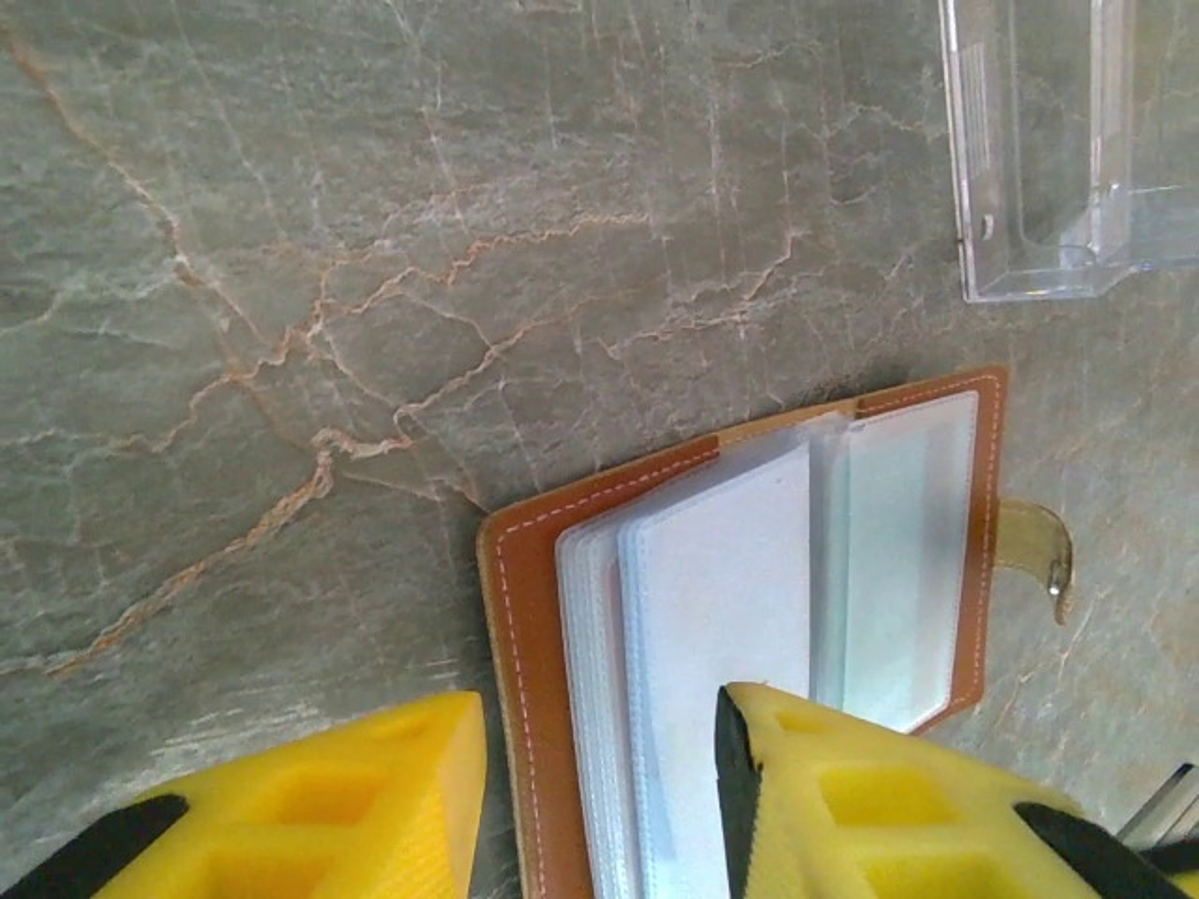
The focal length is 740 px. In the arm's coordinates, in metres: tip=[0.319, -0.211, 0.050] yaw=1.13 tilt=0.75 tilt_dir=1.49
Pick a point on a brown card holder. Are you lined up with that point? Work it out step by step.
Brown card holder: pixel (1025, 532)
Where the gripper would land if lowered straight down: (454, 628)
Gap right in the picture: about 0.179 m
Gap up in the picture: about -0.018 m, after correcting for the viewing angle (in raw pixels, the point is above the landing spot)
Picture right, in the arm's axes = (cos(yaw), sin(yaw)) = (cos(1.13), sin(1.13)) = (0.427, 0.904)
Picture up, in the arm's axes = (-sin(yaw), cos(yaw)) = (-0.904, 0.427)
Move = gap right * picture right + gap up * picture up = 0.179 * (0.427, 0.904) + (-0.018) * (-0.904, 0.427) = (0.093, 0.154) m
New position = tip + move = (0.319, -0.211) + (0.093, 0.154) = (0.412, -0.057) m
Distance to move = sqrt(0.093^2 + 0.154^2) = 0.180 m
Lined up (within 0.02 m)? 0.180 >= 0.02, so no
